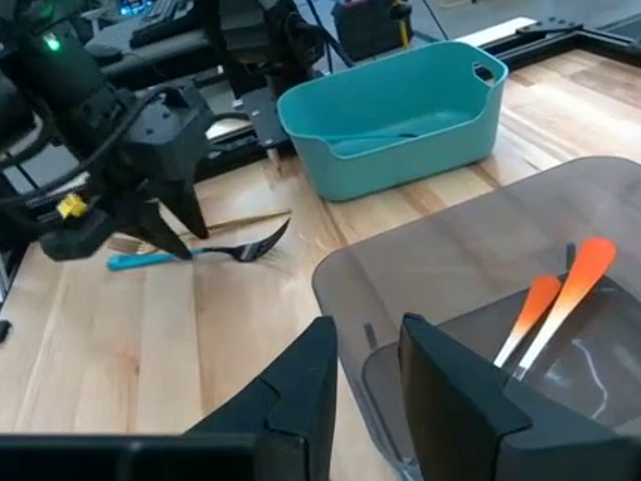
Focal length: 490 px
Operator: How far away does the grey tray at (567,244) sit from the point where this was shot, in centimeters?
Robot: About 32.0 cm from the camera.
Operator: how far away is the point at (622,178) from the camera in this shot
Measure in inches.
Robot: About 11.1 in from the camera.
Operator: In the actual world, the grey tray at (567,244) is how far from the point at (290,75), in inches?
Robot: Looks like 14.5 in.
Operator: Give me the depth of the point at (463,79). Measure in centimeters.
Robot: Depth: 50.9 cm.
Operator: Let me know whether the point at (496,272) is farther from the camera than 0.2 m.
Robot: yes
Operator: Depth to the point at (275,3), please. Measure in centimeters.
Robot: I'd say 50.2 cm.
